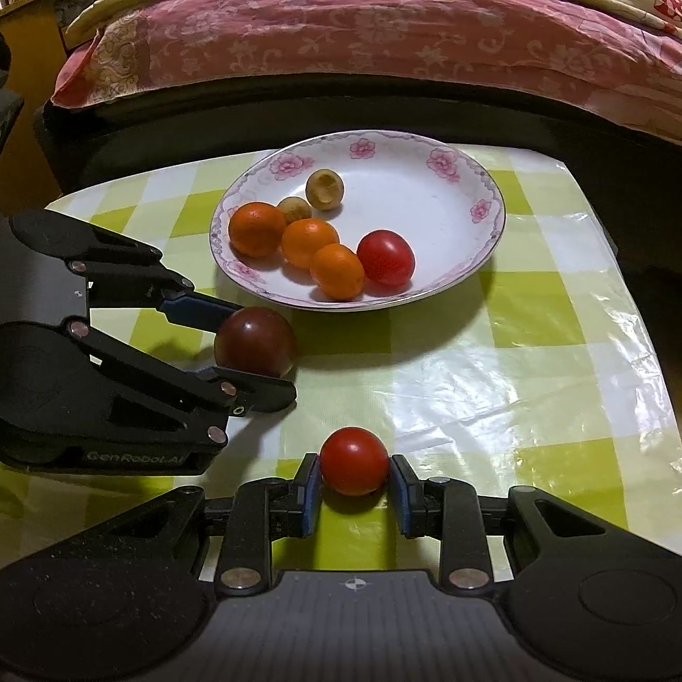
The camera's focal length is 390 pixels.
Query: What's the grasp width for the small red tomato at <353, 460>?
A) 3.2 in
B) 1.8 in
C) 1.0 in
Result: C) 1.0 in
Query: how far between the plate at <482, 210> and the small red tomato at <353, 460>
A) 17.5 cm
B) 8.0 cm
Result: A) 17.5 cm
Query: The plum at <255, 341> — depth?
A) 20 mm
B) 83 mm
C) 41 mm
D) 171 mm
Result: D) 171 mm
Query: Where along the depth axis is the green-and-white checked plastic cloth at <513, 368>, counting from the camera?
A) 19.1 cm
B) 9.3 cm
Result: A) 19.1 cm
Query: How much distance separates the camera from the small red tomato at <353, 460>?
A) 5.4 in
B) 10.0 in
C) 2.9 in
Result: A) 5.4 in
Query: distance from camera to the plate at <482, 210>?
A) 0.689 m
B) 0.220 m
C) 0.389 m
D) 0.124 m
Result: B) 0.220 m
